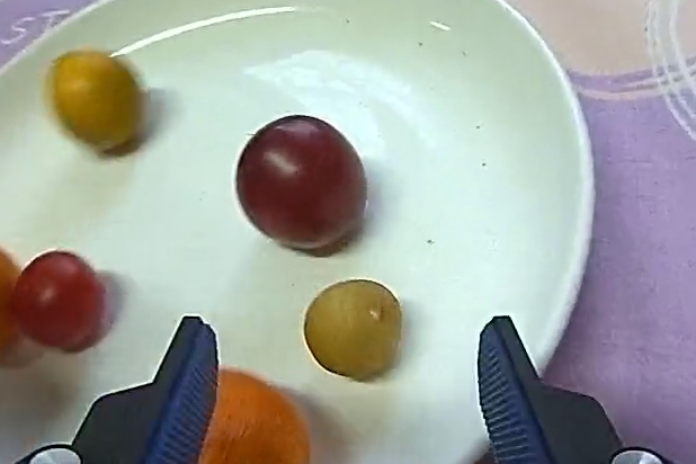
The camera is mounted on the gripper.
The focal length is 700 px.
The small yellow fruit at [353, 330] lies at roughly 17 centimetres from the camera.
